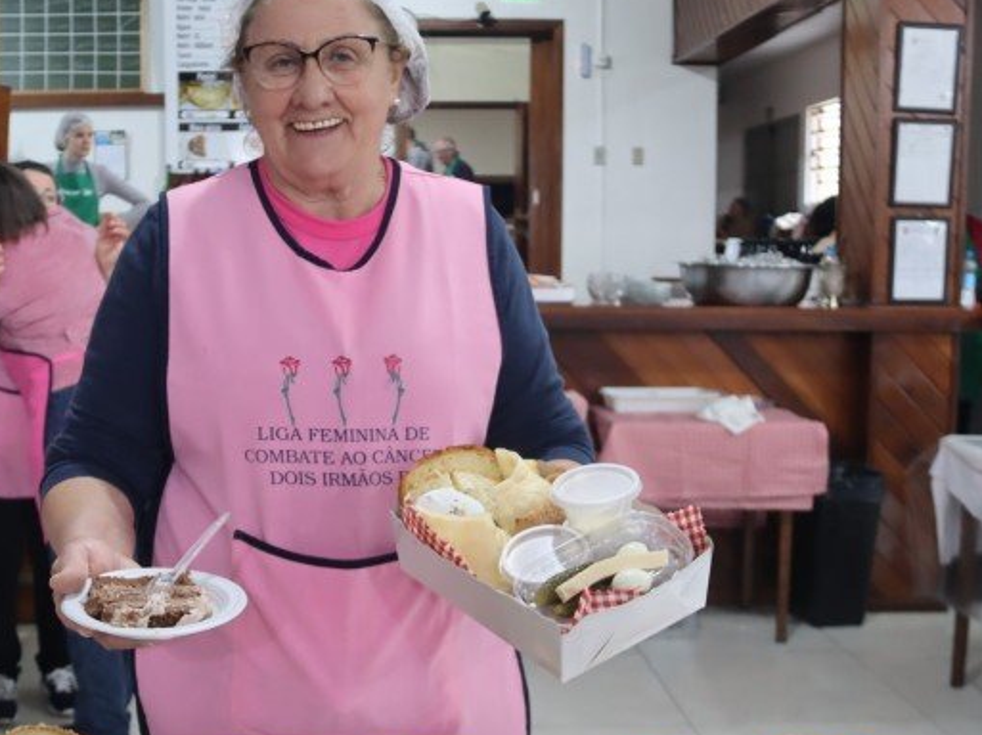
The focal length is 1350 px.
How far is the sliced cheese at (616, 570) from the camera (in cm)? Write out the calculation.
Endpoints: (556, 589), (668, 552)
Physical span ≈ 9.7 cm
Span in pixels = sqrt((668 - 556)^2 + (589 - 552)^2) = 118 px
Distance from the camera = focal length * physical span / span in pixels = 1350 * 9.7 / 118 = 111.0 cm
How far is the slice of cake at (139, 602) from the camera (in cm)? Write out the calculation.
Endpoints: (84, 601), (208, 601)
Physical span ≈ 11.3 cm
Span in pixels = 208 - 84 = 124 px
Distance from the camera = focal length * physical span / span in pixels = 1350 * 11.3 / 124 = 123.0 cm
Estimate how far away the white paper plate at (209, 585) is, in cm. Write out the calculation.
Endpoints: (58, 606), (247, 606)
Physical span ≈ 17.3 cm
Span in pixels = 247 - 58 = 189 px
Distance from the camera = focal length * physical span / span in pixels = 1350 * 17.3 / 189 = 123.6 cm
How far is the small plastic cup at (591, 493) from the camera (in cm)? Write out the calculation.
Endpoints: (551, 492), (642, 492)
Physical span ≈ 8.0 cm
Span in pixels = 642 - 551 = 91 px
Distance from the camera = focal length * physical span / span in pixels = 1350 * 8.0 / 91 = 118.7 cm
